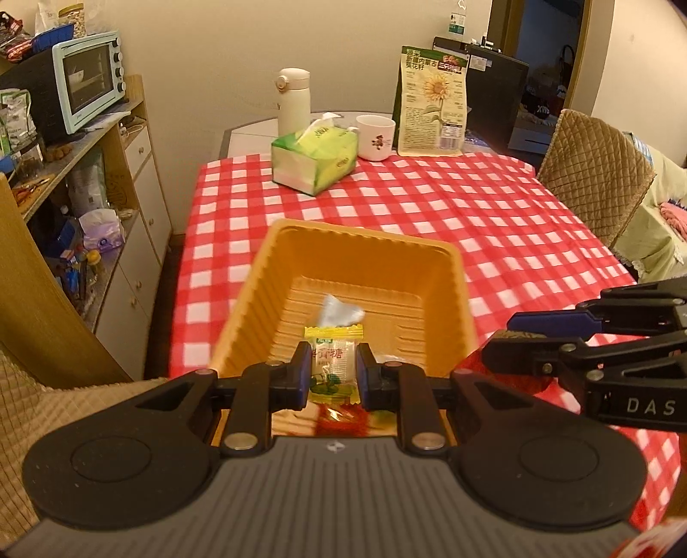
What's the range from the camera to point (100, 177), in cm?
84.2
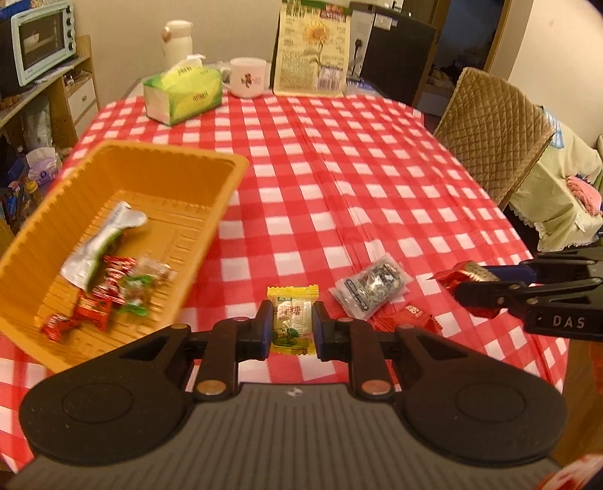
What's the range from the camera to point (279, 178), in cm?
38.7
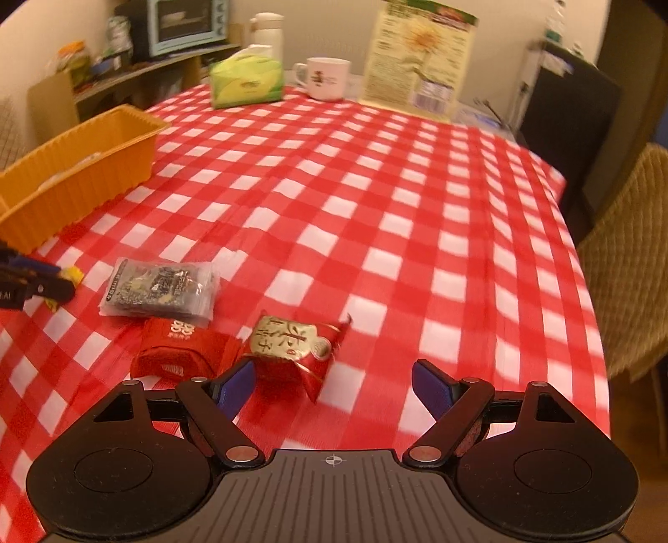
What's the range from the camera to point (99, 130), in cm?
32.4
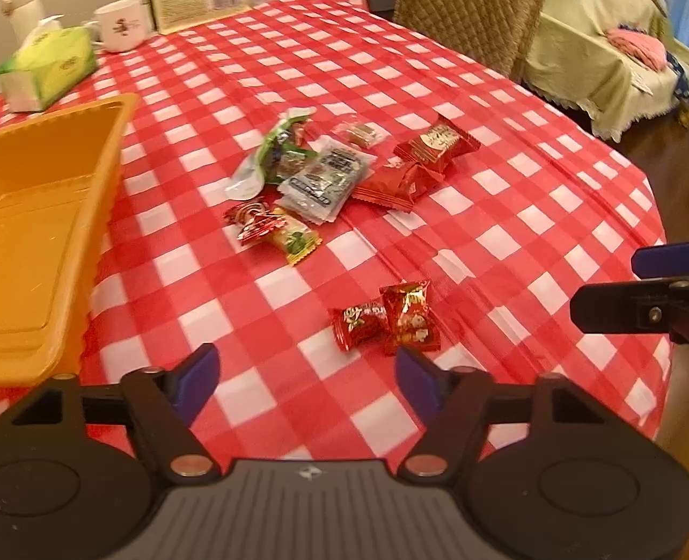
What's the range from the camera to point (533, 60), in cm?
166.5
